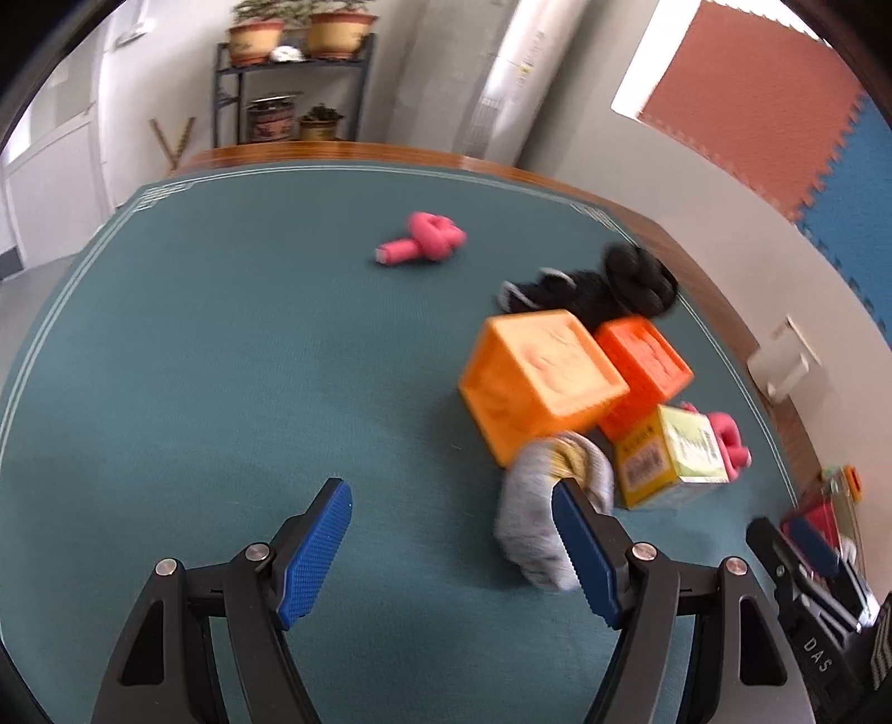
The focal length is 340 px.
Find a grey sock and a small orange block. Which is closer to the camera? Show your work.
Grey sock: pixel (528, 534), depth ≈ 12.1 cm
Small orange block: pixel (537, 375), depth ≈ 14.1 cm
Compare the depths: 12.1 < 14.1
Answer: grey sock
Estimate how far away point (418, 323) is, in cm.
21.4
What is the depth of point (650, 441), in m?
0.16
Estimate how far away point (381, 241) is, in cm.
26.2
